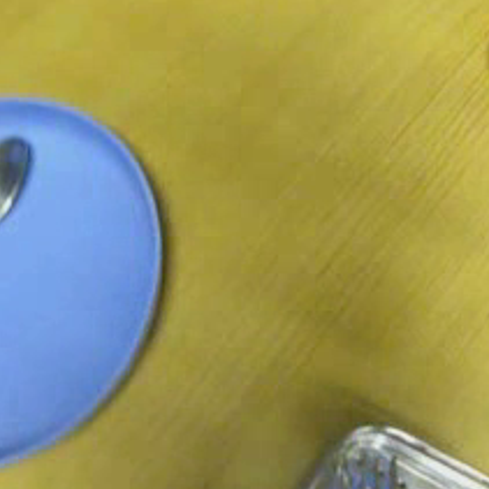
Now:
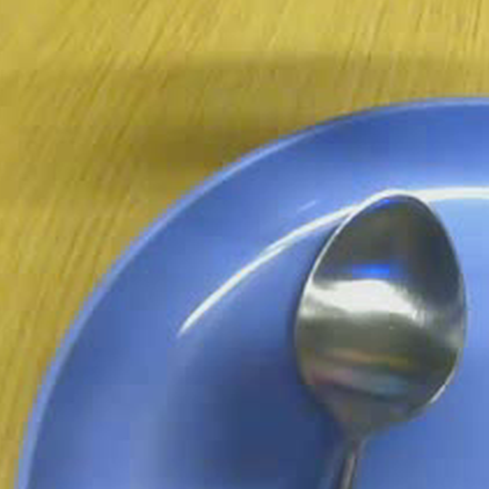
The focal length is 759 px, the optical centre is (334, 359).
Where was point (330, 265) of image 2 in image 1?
out of view
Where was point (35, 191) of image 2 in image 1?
out of view
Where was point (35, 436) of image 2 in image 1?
out of view
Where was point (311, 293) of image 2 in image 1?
out of view
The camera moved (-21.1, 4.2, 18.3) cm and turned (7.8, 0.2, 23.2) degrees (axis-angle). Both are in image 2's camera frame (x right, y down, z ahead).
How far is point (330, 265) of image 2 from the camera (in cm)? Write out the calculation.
Same point in image 1: out of view, so can't triangulate
Depth ≈ 17.6 cm
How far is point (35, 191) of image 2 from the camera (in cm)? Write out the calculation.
Same point in image 1: out of view, so can't triangulate
Depth ≈ 20.7 cm
